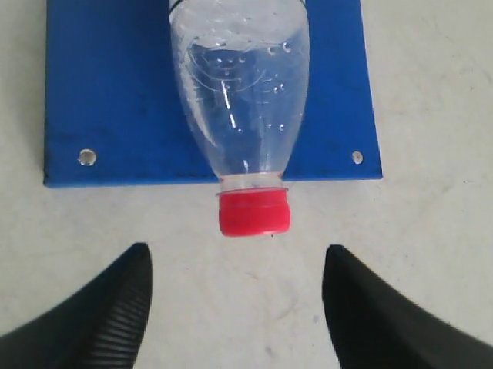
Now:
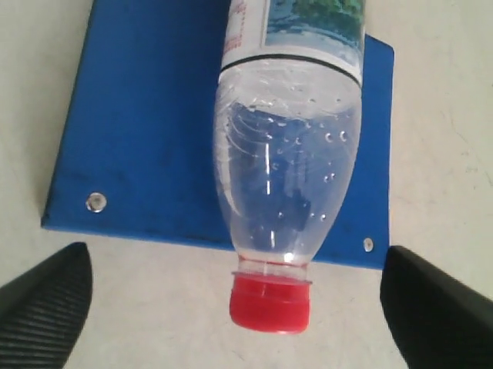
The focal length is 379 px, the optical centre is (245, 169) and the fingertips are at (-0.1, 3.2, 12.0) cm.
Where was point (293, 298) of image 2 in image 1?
[271, 202]
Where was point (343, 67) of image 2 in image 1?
out of view
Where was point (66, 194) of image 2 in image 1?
[59, 154]
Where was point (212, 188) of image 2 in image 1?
[186, 127]
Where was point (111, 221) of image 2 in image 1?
[104, 172]
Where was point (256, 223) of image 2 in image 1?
[227, 146]
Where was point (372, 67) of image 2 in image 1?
out of view
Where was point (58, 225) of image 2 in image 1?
[58, 182]
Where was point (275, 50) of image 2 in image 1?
out of view
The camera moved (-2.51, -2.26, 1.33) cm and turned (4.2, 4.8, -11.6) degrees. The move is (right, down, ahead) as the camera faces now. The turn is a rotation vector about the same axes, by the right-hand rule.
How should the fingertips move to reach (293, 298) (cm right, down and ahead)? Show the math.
Same point in image 1: (271, 202)
Lens distortion: small
Corrected for the turn = (271, 202) rotated by (-4.2, -4.8, 11.6) degrees = (229, 231)
Disparity in y = 231 − 298 = -67 px
Pixels from centre = 231 − 169 = 62 px
Depth = (focal length × move down − pixels from centre × move ahead) ÷ disparity = (379 × (-2.26) − 62 × 1.33) ÷ (-67) = (-856.54 − 82.46) ÷ (-67) = -939 ÷ (-67) = 14.0 cm
Right of the camera = (x − centre x) × depth ÷ focal length = (293 − 245) × 14.0 ÷ 379 = 1.8 cm
Down from the camera = (y − centre y) × depth ÷ focal length = (298 − 169) × 14.0 ÷ 379 = 4.8 cm
From the fingertips = (right, down, depth) − fingertips = (1.8, 4.8, 14.0) − (-0.1, 3.2, 12.0) = (1.9, 1.6, 2.0) cm
Would closing now pinch that exact spot? no
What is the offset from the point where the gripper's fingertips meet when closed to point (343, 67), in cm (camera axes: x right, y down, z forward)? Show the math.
Same point in image 1: out of view, so can't triangulate
Depth by eye ≈ 15.1 cm
Right of the camera = (x − centre x) × depth ÷ focal length = (343 − 245) × 15.1 ÷ 379 = 3.9 cm
Down from the camera = (y − centre y) × depth ÷ focal length = (67 − 169) × 15.1 ÷ 379 = -4.1 cm
From the fingertips = (right, down, depth) − fingertips = (3.9, -4.1, 15.1) − (-0.1, 3.2, 12.0) = (4.0, -7.3, 3.1) cm
Would closing now pinch that exact spot? no
